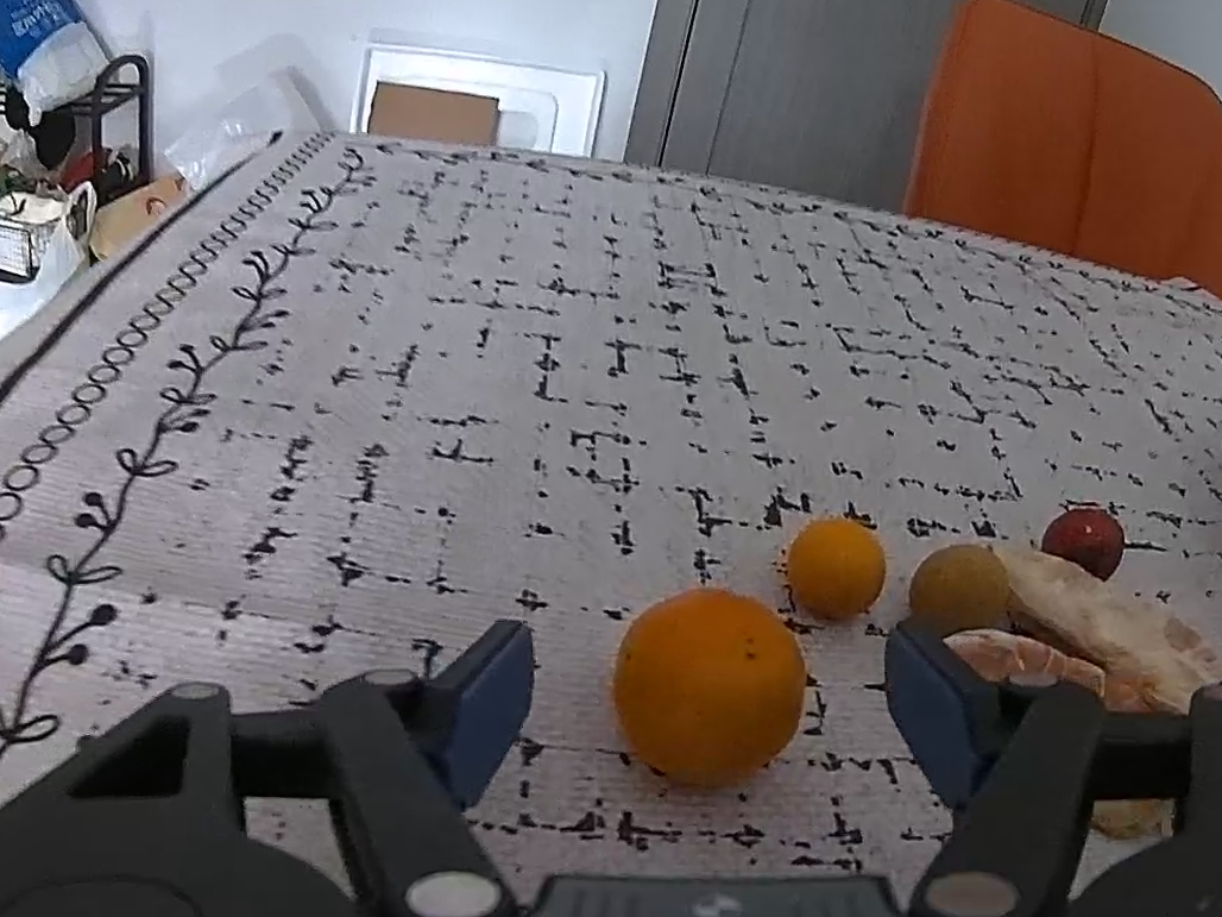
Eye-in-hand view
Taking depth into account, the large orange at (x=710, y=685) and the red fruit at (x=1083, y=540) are 14.0 cm apart.
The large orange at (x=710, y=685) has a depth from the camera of 15.4 cm.
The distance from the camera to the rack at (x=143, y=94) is 141.4 cm.
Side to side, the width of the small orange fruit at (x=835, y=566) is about 2.6 cm.
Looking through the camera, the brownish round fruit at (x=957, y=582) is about 21.3 cm away.
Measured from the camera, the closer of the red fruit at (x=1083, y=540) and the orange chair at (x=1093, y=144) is the red fruit.
